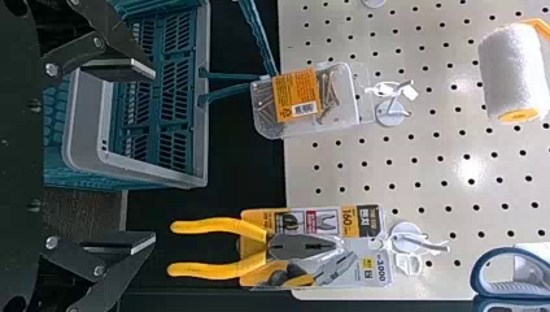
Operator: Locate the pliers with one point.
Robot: 287,245
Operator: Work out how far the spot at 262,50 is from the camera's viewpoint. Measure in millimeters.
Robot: 374 millimetres.
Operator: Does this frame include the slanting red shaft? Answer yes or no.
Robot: No.
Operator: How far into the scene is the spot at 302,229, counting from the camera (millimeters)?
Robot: 300 millimetres.
